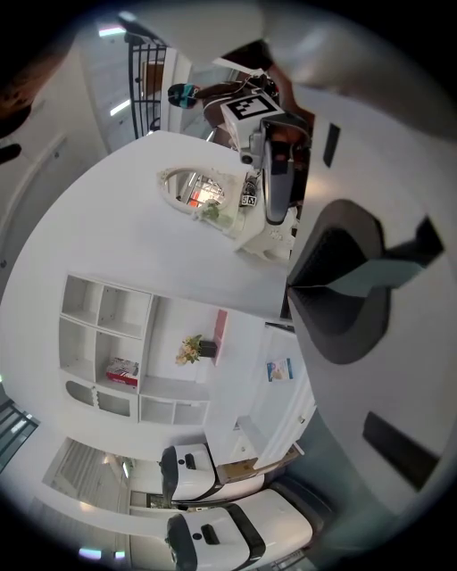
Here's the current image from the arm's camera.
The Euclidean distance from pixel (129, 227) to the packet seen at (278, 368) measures 139 cm.
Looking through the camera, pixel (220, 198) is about 118 cm away.
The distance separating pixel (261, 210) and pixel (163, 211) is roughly 81 cm.
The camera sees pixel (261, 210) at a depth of 83 cm.
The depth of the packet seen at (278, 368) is 51 cm.
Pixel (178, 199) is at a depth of 104 cm.
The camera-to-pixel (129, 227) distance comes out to 92 cm.
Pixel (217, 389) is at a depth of 78 cm.
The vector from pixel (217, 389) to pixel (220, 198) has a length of 160 cm.
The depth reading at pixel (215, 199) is 116 cm.
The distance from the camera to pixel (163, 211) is 101 cm.
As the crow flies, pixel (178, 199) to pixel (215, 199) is 35 cm.
